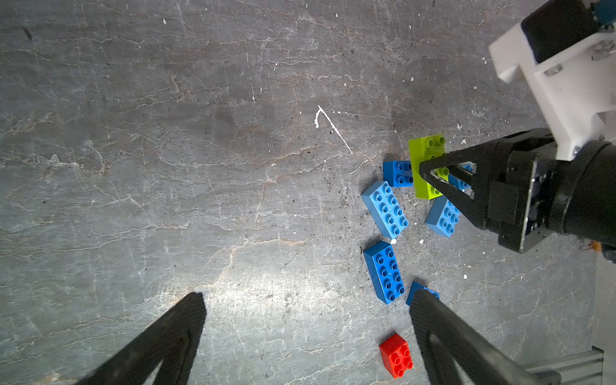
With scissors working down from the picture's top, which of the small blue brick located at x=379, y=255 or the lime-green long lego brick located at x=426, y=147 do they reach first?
the lime-green long lego brick

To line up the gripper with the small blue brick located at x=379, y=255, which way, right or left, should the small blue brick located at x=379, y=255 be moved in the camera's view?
left

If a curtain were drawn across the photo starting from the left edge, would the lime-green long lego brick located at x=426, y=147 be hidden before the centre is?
no

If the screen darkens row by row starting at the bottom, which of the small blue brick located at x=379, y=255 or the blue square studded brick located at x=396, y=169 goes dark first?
the small blue brick

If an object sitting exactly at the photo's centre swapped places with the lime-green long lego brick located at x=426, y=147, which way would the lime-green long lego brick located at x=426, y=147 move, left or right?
left

